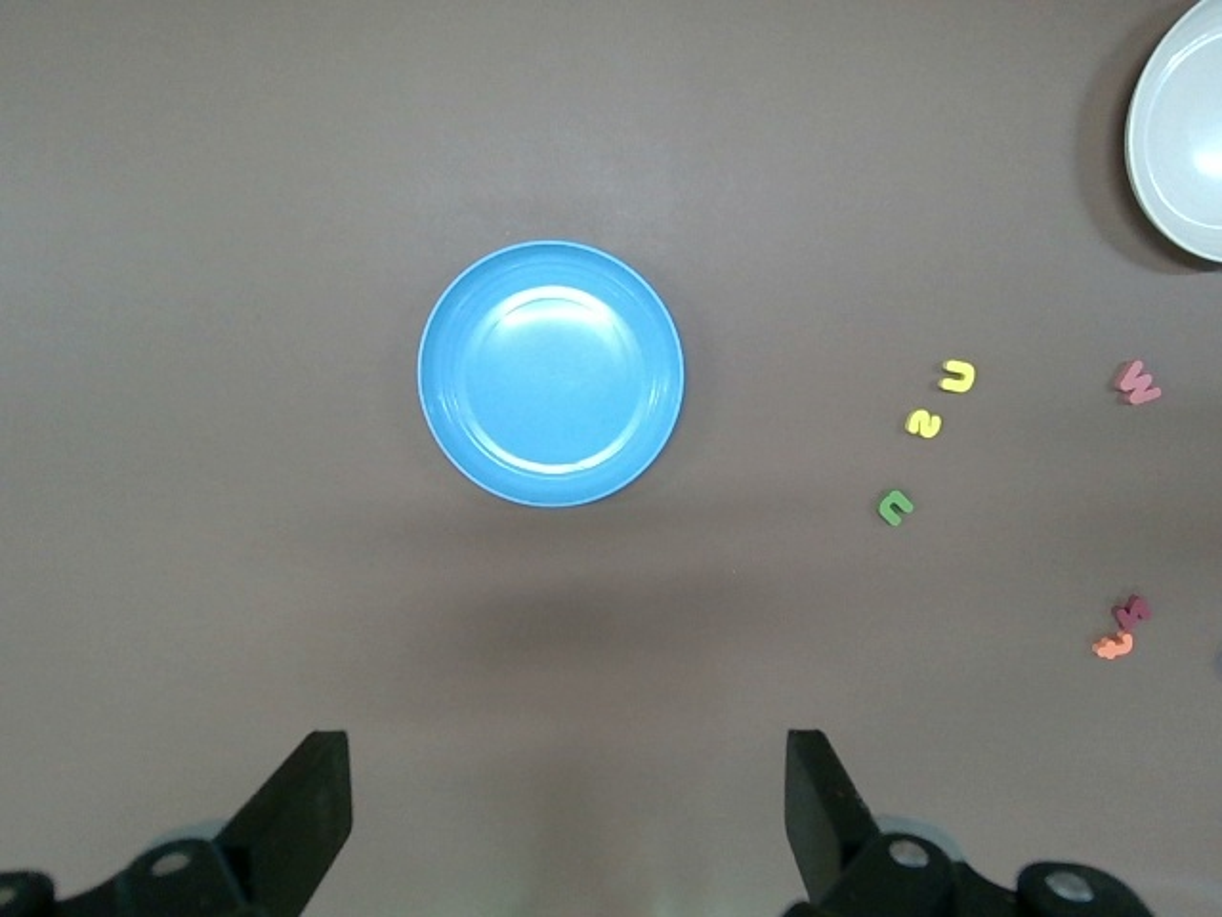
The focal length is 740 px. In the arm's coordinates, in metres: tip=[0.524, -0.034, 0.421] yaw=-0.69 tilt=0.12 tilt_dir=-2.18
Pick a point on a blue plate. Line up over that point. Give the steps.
Blue plate: pixel (548, 344)
Going straight down, the gripper lands at: (598, 437)
Offset right in the picture ~ -0.036 m
Offset up in the picture ~ 0.072 m
Picture right, in the arm's axes = (cos(yaw), sin(yaw)) = (cos(-0.69), sin(-0.69)) = (0.771, -0.637)
Picture up, in the arm's axes = (-sin(yaw), cos(yaw)) = (0.637, 0.771)
Move = offset right * picture right + offset up * picture up = -0.036 * (0.771, -0.637) + 0.072 * (0.637, 0.771) = (0.018, 0.078) m
Goal = tip + move = (0.524, -0.034) + (0.018, 0.078) = (0.542, 0.044) m
Length of the move = sqrt(0.018**2 + 0.078**2) = 0.080 m
Lined up before moving (within 0.02 m)? 0.080 >= 0.02, so no
